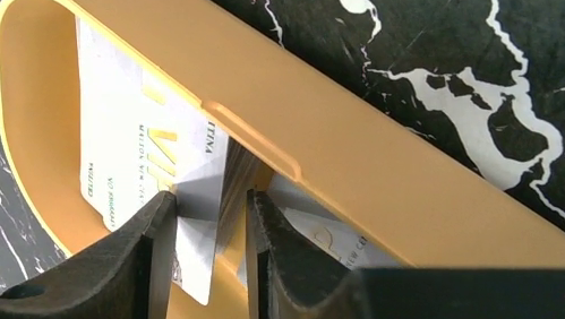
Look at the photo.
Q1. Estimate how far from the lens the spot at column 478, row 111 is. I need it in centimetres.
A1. Estimated at 11.3 cm.

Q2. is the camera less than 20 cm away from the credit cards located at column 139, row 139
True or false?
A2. True

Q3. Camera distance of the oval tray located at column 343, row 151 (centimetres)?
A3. Its depth is about 10.1 cm.

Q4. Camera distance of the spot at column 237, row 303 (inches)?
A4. I'd estimate 7.0 in.

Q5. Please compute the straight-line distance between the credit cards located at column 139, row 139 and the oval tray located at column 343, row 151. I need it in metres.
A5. Best guess: 0.071 m.

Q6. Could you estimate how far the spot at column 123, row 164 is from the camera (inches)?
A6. Depth: 6.1 in.

